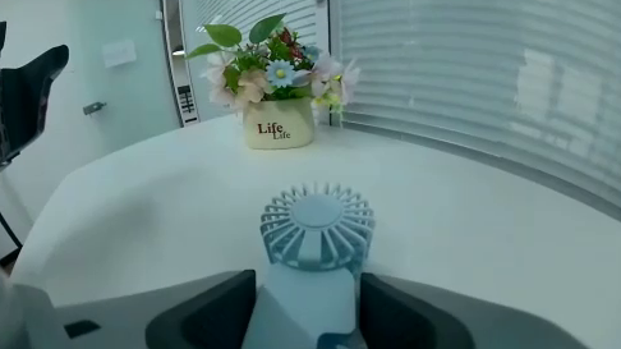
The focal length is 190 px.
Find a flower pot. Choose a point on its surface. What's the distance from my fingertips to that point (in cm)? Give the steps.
Where the fingertips would meet: at (298, 270), depth ≈ 10.7 cm
Flower pot: at (279, 114), depth ≈ 27.7 cm
Ahead = object depth − fingertip depth = 27.7 − 10.7 = 17.0 cm
Right of the fingertips ≈ -4.0 cm
Down from the fingertips ≈ -15.2 cm
Total distance = √(ahead² + right² + down²) = √(17.0² + (-4.0)² + (-15.2)²) = 23.2 cm
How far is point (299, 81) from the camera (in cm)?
24.0
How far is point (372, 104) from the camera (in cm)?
36.3
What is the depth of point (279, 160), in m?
0.274
